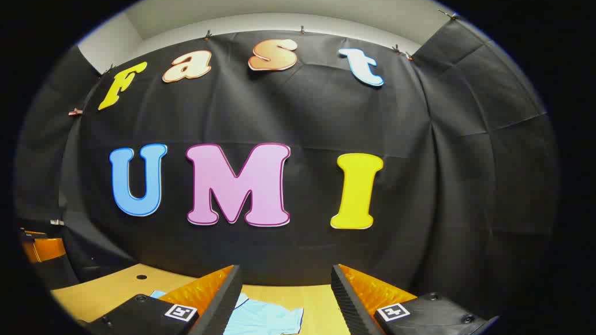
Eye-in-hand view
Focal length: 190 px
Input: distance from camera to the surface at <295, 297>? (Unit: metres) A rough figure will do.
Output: 0.50 metres
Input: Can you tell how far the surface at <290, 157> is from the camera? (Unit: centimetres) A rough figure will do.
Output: 62 centimetres
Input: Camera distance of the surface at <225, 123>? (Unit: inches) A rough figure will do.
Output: 25 inches
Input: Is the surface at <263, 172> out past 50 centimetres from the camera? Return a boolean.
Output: True
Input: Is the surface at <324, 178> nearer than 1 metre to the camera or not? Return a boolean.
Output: True
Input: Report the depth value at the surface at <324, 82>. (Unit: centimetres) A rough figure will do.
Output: 71 centimetres
